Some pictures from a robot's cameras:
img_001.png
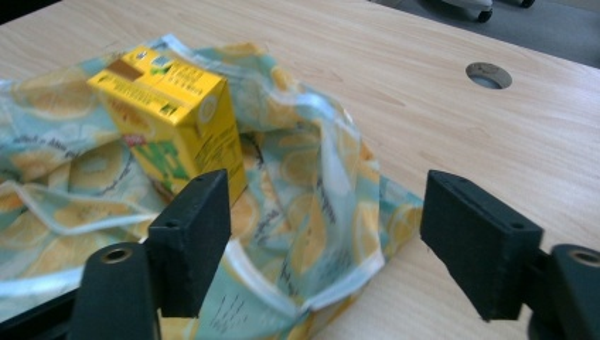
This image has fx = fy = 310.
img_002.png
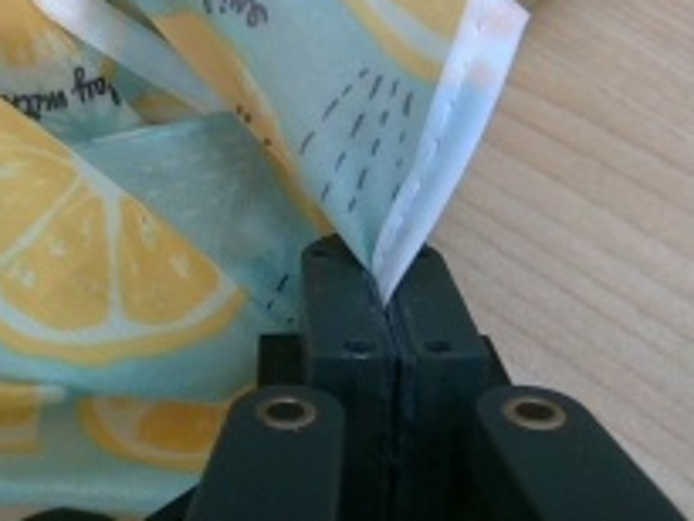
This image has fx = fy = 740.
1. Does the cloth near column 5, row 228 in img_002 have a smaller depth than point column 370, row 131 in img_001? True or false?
true
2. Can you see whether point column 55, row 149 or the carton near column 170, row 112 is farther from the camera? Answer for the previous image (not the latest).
point column 55, row 149
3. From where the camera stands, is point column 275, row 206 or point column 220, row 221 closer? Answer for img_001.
point column 220, row 221
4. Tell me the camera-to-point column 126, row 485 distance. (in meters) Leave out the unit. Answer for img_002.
0.095
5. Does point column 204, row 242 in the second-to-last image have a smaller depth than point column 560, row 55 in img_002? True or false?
true
